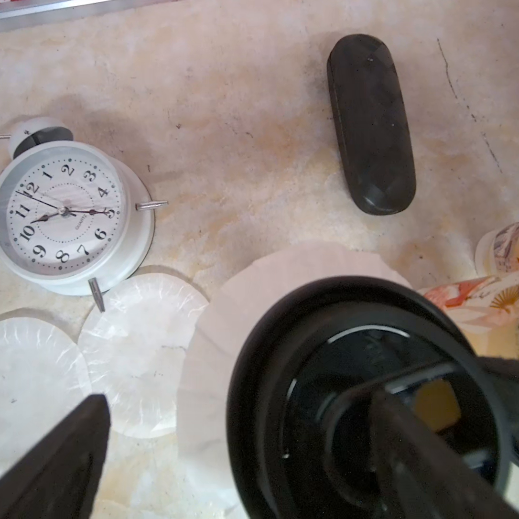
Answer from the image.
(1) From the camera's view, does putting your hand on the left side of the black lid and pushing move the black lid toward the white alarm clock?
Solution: no
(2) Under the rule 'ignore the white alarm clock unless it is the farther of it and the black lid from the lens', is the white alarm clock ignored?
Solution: no
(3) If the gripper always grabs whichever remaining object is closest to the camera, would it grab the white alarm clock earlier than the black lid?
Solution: no
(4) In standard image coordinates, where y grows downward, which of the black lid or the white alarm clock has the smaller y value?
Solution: the white alarm clock
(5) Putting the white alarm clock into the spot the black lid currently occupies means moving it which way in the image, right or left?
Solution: right
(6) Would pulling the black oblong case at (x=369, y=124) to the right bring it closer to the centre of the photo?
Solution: no
